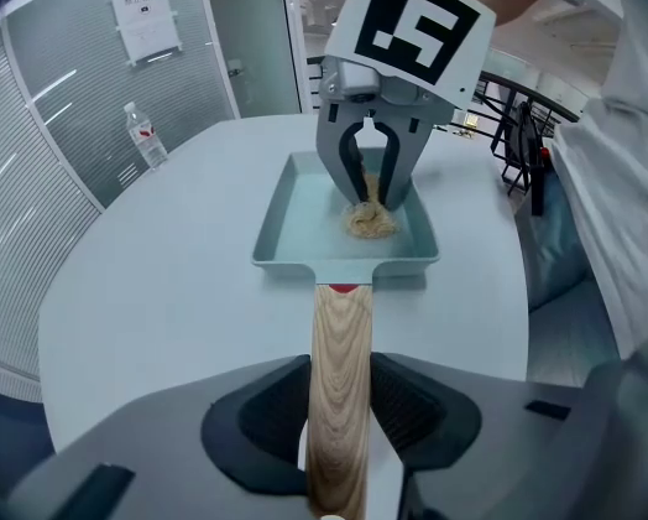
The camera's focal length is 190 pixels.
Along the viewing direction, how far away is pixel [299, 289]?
6.9 inches
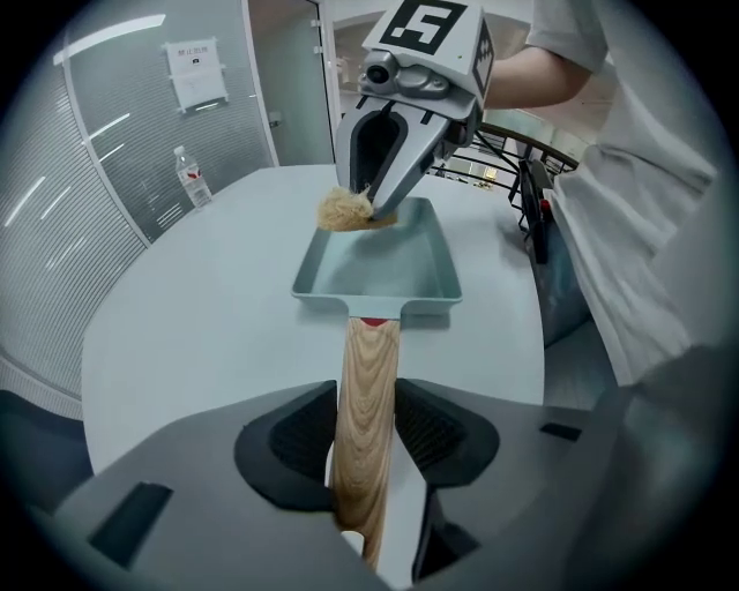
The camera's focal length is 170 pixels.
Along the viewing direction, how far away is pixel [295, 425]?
2.5 inches
